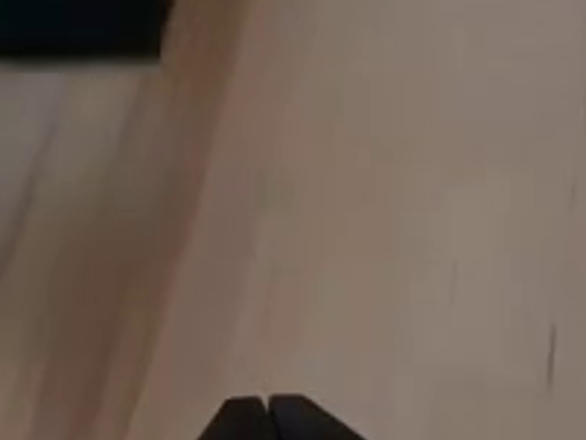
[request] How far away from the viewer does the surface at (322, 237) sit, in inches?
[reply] Around 9.5 in.
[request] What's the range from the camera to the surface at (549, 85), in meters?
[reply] Around 0.258 m.
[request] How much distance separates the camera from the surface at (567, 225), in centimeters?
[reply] Around 23.4 cm.
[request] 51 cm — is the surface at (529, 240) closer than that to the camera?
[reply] Yes.
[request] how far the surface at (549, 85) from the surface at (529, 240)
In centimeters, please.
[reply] Around 4.8 cm.
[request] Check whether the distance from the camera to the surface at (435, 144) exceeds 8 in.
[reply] Yes.
